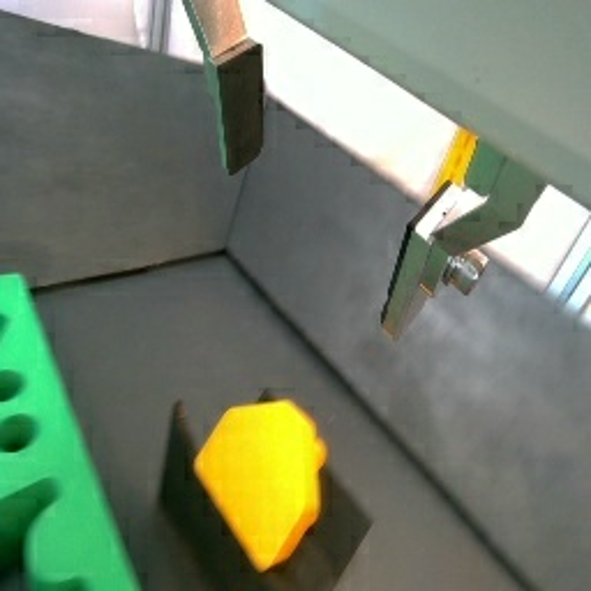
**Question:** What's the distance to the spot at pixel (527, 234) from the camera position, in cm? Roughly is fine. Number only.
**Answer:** 48

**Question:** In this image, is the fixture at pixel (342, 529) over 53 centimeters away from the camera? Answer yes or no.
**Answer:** No

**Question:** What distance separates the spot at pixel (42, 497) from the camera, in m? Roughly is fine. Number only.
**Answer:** 0.20

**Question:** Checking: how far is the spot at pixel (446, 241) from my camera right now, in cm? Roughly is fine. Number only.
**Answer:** 10

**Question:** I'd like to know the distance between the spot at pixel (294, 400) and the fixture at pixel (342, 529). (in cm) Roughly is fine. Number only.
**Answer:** 13

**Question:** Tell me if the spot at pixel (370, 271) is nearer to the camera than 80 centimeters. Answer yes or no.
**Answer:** Yes

